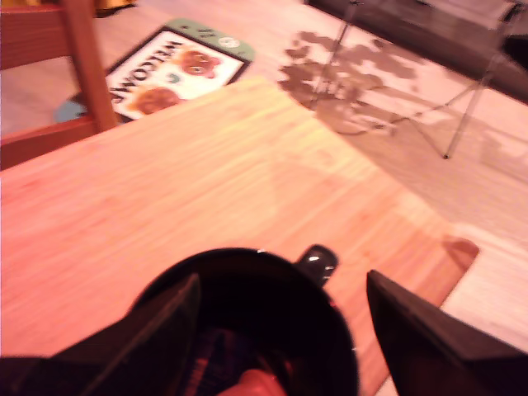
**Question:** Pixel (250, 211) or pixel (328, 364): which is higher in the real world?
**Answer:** pixel (328, 364)

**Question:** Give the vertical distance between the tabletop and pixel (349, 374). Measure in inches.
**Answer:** roughly 3.6 inches

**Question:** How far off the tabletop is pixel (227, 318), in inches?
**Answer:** roughly 1.8 inches

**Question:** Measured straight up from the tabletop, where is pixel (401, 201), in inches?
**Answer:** roughly 0.0 inches

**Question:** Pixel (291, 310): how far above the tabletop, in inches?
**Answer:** roughly 2.8 inches

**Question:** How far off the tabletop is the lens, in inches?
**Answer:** roughly 8.7 inches

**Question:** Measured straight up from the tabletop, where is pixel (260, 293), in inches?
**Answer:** roughly 2.6 inches

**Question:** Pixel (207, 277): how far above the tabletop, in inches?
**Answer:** roughly 3.1 inches

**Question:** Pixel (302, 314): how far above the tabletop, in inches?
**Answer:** roughly 2.9 inches

